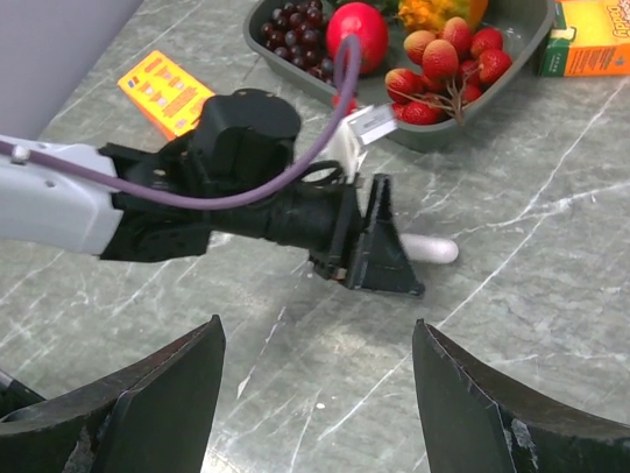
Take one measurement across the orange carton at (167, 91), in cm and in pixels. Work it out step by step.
True span ≈ 7.5 cm
Opposite edges: (145, 114), (186, 73)
Span in the image = sqrt((186 - 145)^2 + (114 - 73)^2) = 58 px
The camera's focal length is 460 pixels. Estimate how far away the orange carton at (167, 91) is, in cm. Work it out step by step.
Distance from the camera = focal length * true span / span in the image = 460 * 7.5 / 58 = 59.5 cm
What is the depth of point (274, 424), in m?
0.46
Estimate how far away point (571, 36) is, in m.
0.51
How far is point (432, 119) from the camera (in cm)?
50.1
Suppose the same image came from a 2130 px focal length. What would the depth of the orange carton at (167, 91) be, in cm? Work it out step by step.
Distance from the camera = focal length * true span / span in the image = 2130 * 7.5 / 58 = 275.4 cm
